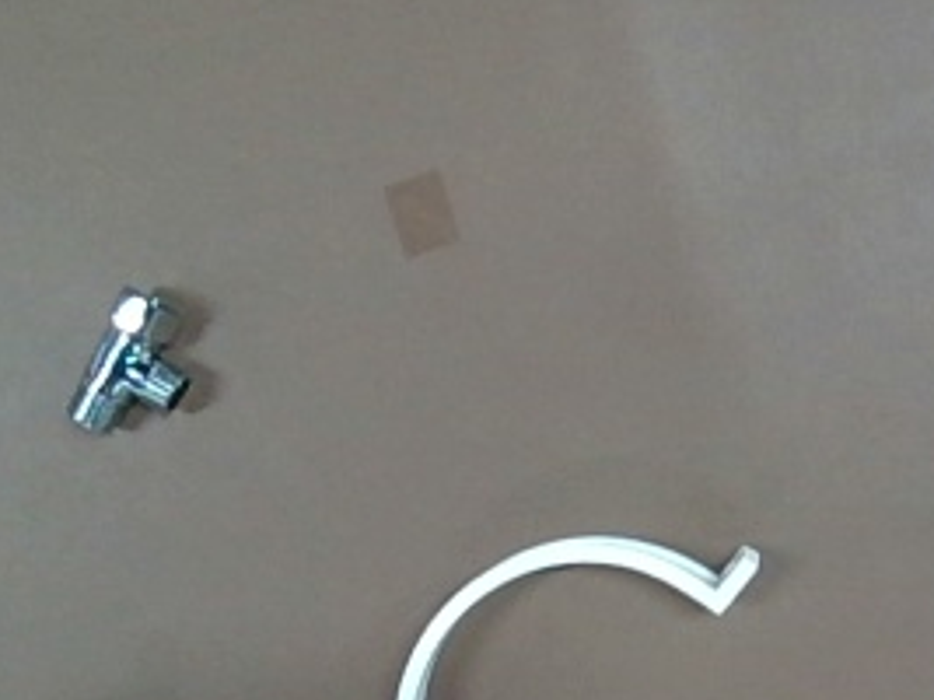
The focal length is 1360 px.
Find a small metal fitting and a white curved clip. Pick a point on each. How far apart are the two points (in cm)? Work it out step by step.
Small metal fitting: pixel (127, 372), depth: about 54.0 cm
White curved clip: pixel (662, 565), depth: about 54.3 cm
Difference across the image: about 22.7 cm
Depth difference = 54.3 - 54.0 = 0.3 cm
Distance = sqrt(difference across the image^2 + depth difference^2) = sqrt(22.7^2 + 0.3^2) = 22.7 cm
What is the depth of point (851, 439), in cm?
55.3
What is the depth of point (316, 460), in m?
0.556
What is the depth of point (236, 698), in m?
0.567
